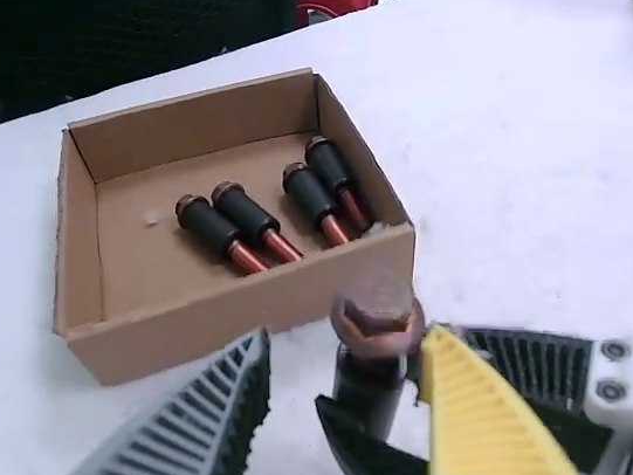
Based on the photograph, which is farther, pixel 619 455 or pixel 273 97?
pixel 273 97

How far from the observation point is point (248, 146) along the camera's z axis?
0.342m

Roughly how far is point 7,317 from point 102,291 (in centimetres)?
4.2

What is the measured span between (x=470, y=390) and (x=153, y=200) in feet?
0.796

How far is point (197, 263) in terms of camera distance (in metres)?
0.275

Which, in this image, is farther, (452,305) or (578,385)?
(452,305)

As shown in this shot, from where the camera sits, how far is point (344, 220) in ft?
0.946

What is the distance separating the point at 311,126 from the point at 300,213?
7.7 cm

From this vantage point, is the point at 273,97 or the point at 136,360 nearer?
the point at 136,360

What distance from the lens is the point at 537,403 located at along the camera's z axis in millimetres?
131

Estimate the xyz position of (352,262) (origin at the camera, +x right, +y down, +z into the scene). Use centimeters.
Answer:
(1.7, 1.2, 24.2)

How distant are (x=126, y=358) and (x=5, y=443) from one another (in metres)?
0.053

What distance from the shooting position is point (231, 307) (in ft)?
0.737

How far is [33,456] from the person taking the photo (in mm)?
197

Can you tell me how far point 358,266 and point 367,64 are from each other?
9.27 inches

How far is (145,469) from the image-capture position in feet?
0.275

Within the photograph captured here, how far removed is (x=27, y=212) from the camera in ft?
0.931

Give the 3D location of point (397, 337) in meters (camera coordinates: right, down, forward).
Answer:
(0.018, 0.022, 0.118)

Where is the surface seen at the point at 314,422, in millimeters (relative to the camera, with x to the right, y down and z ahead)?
(-1, 77, 219)

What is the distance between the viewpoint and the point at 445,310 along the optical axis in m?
0.269

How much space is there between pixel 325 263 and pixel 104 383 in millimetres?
108

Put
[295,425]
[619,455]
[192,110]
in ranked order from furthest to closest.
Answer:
1. [192,110]
2. [295,425]
3. [619,455]

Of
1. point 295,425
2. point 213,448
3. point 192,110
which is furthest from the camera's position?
point 192,110
